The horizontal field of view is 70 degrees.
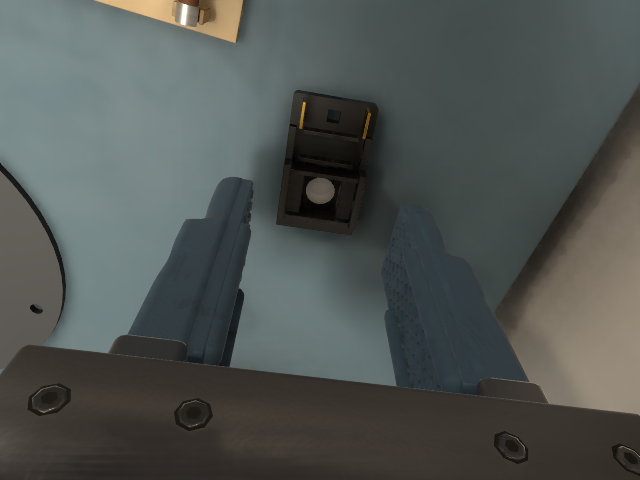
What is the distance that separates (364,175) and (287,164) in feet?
0.091

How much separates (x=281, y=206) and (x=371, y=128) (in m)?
0.043

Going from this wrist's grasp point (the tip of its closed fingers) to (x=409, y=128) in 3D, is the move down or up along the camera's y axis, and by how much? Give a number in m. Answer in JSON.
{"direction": "up", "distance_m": 0.037}

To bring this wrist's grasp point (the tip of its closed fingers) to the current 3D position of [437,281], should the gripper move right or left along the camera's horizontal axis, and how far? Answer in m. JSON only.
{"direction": "right", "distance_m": 0.029}

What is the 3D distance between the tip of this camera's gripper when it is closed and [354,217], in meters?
0.022

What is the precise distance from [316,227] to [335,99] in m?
0.049

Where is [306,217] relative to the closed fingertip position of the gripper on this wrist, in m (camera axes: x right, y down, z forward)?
(-0.005, -0.004, 0.019)

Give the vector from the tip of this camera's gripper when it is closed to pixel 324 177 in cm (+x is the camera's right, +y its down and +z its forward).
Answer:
(0.1, -1.8, 1.1)

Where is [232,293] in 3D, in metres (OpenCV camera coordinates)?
(-0.019, 0.011, 0.097)

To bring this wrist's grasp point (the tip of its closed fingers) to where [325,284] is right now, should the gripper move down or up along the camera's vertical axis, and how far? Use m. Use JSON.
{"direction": "down", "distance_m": 0.024}

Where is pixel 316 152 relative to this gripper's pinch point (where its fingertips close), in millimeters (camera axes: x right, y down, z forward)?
(-2, -28, 13)

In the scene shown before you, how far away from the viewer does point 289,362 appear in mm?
230

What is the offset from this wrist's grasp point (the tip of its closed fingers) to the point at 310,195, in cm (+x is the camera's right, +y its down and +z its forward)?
(-0.4, -1.3, 2.2)

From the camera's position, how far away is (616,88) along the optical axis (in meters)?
0.159

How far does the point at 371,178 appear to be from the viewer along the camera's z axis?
0.177 metres

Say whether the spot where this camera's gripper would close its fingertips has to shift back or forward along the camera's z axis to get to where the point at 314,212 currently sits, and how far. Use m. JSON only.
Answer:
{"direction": "forward", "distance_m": 0.023}

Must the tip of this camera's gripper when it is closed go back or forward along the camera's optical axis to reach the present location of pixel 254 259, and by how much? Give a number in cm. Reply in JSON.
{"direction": "forward", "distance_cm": 4.3}

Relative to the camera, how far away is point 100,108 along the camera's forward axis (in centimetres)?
16.2

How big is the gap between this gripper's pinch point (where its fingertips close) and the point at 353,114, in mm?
42

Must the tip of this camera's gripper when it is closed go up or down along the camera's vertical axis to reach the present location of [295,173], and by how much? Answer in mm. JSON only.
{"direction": "up", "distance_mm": 20}
